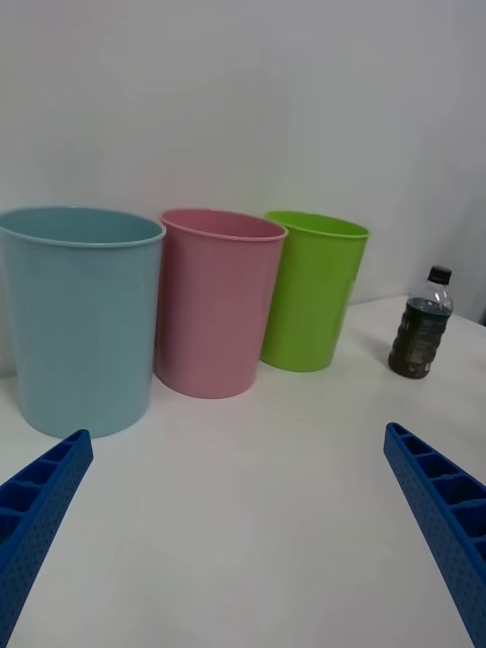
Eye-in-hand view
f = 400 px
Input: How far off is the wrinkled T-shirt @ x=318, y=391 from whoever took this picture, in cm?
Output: Wrinkled T-shirt not found.
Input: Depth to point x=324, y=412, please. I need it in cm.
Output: 52.7
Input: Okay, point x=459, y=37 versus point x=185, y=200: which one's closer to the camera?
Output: point x=185, y=200
